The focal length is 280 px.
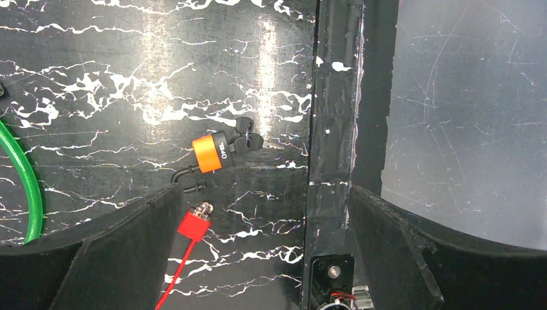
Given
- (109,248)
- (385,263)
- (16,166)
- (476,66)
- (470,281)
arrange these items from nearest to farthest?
(470,281) < (109,248) < (385,263) < (16,166) < (476,66)

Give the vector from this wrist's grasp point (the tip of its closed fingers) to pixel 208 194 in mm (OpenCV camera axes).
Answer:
(-78, 31, 221)

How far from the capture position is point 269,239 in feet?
1.308

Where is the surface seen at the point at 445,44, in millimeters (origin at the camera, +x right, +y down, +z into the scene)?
(268, -172, 417)

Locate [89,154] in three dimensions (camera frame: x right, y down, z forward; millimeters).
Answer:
(-215, -4, 331)

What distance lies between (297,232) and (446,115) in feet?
0.970

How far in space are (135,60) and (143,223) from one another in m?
0.286

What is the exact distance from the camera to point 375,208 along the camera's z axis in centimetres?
11.2

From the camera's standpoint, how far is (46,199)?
12.91 inches

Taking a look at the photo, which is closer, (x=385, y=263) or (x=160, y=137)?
(x=385, y=263)

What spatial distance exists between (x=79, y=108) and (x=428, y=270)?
0.372 m

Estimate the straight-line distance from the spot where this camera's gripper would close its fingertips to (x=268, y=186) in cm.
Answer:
23.9

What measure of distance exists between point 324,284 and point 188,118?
31.9 centimetres

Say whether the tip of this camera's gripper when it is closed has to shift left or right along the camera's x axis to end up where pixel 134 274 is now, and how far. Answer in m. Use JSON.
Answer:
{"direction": "left", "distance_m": 0.045}

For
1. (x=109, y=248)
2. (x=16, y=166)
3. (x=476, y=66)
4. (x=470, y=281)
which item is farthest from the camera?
(x=476, y=66)

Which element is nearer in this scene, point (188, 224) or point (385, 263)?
point (385, 263)

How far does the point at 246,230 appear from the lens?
0.389m

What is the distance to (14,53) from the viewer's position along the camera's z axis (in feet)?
0.988

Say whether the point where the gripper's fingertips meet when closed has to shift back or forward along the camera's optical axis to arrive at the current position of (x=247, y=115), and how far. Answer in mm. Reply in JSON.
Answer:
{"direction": "forward", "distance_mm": 218}

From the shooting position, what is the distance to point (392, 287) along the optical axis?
0.318 feet

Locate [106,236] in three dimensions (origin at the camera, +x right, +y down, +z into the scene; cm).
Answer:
(-4.7, 2.3, 8.1)

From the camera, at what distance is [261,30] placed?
356 mm

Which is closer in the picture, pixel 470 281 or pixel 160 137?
pixel 470 281

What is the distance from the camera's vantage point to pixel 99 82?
1.060 feet

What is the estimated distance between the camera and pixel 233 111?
0.362 metres

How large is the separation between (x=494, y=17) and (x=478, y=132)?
179mm

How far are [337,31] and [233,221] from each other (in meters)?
0.297
